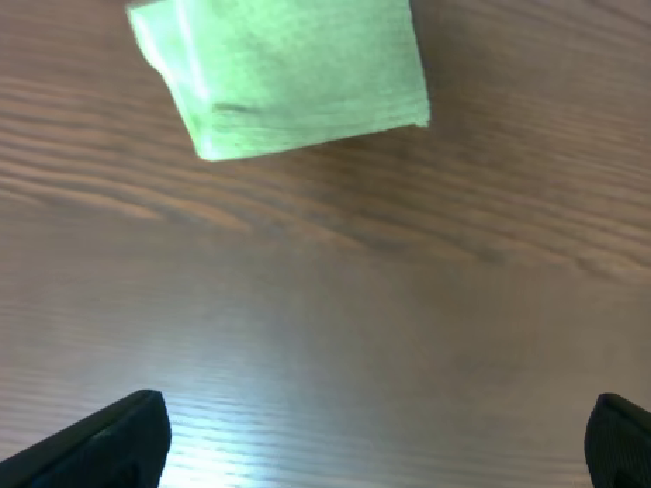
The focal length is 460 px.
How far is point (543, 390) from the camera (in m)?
0.336
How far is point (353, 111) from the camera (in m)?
0.303
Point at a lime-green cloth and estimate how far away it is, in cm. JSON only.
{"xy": [293, 72], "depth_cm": 29.0}
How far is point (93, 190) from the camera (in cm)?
30.1
